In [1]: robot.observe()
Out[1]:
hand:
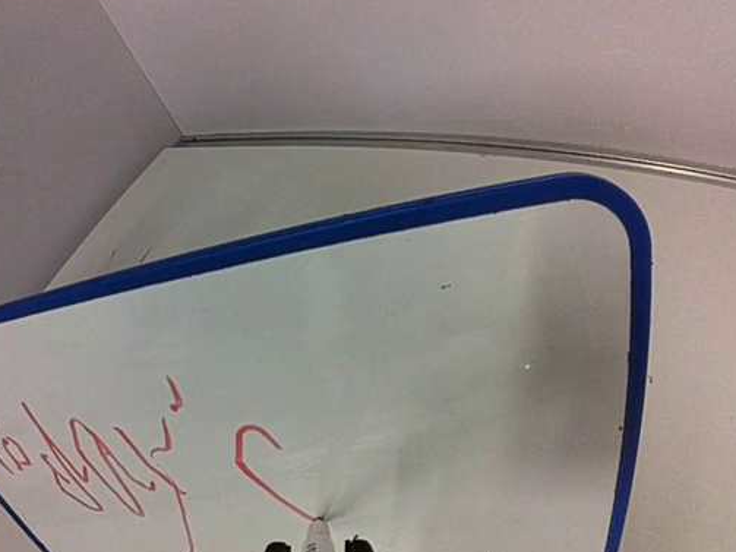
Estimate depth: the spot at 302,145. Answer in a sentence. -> The camera sees the spot at 302,145 at a depth of 58.8 cm.
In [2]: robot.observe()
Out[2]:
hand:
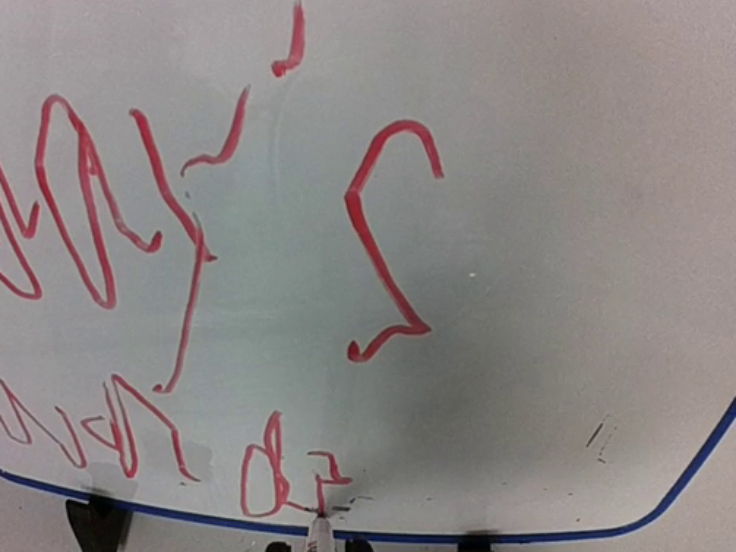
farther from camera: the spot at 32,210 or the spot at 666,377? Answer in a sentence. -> Between the spot at 32,210 and the spot at 666,377, the more distant from the lens is the spot at 666,377.
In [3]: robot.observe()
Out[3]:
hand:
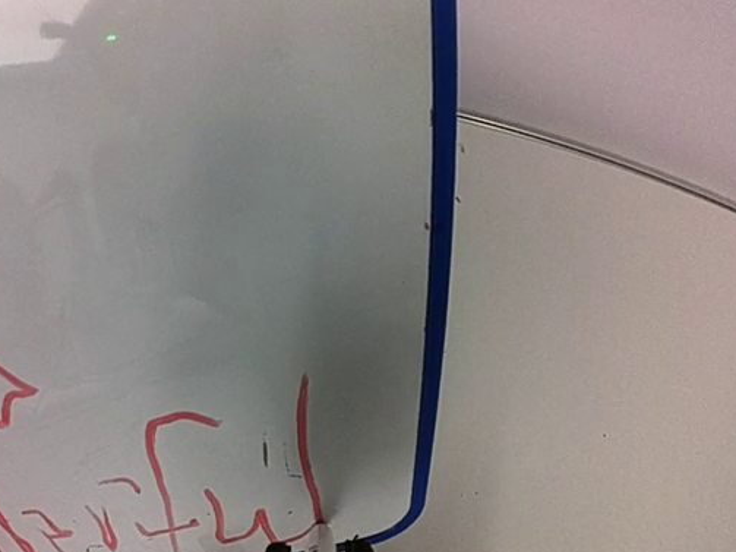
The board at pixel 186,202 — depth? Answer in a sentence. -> The range from the camera to the board at pixel 186,202 is 9.8 cm.
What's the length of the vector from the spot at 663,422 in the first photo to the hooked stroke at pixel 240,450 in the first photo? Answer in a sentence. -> A string stretched from the spot at 663,422 in the first photo to the hooked stroke at pixel 240,450 in the first photo would measure 24.2 cm.
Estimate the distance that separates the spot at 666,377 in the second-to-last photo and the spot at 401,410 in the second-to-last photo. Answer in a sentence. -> The distance of the spot at 666,377 in the second-to-last photo from the spot at 401,410 in the second-to-last photo is about 7.8 cm.
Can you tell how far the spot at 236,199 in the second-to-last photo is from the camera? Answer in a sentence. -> The camera sees the spot at 236,199 in the second-to-last photo at a depth of 10.3 cm.
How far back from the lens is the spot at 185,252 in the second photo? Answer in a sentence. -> Relative to the camera, the spot at 185,252 in the second photo sits at a depth of 11.0 cm.
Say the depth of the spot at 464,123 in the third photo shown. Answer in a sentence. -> Relative to the camera, the spot at 464,123 in the third photo shown sits at a depth of 40.0 cm.
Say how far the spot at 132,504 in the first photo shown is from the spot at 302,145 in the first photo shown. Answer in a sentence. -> Measured point to point, the spot at 132,504 in the first photo shown and the spot at 302,145 in the first photo shown are 48.0 cm apart.
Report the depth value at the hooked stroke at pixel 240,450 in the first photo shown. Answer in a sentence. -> Judging by eye, the hooked stroke at pixel 240,450 in the first photo shown is 15.5 cm from the camera.
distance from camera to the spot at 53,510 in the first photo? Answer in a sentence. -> The spot at 53,510 in the first photo lies at roughly 19.6 cm from the camera.
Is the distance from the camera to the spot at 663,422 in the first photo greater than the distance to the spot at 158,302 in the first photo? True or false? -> true
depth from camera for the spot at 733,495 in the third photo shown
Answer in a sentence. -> The camera is separated from the spot at 733,495 in the third photo shown by 21.5 cm.
